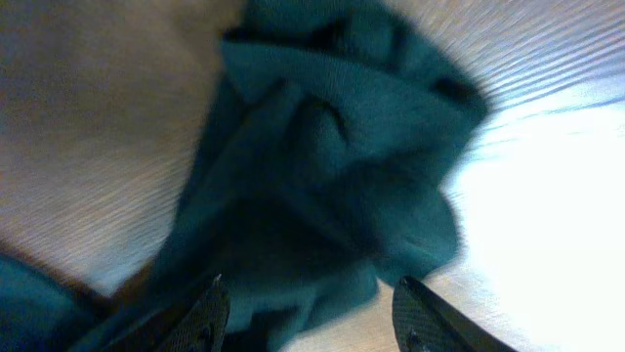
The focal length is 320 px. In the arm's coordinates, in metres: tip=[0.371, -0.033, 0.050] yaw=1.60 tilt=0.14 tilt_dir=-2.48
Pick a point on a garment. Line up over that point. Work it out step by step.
Garment: at (313, 215)
Where the gripper would land: (320, 213)
Gap right in the picture ≈ -0.003 m
Gap up in the picture ≈ -0.001 m
Picture right, in the arm's axes = (cos(yaw), sin(yaw)) = (cos(1.60), sin(1.60)) = (-0.029, 1.000)
Picture up, in the arm's axes = (-sin(yaw), cos(yaw)) = (-1.000, -0.029)
Move = gap right × picture right + gap up × picture up = -0.003 × (-0.029, 1.000) + (-0.001) × (-1.000, -0.029) = (0.001, -0.003) m
Goal = tip + move = (0.371, -0.033) + (0.001, -0.003) = (0.372, -0.036) m
Distance to move = √(0.001² + (-0.003)²) = 0.003 m
Already lined up (within 0.02 m)? 0.003 < 0.02, so yes
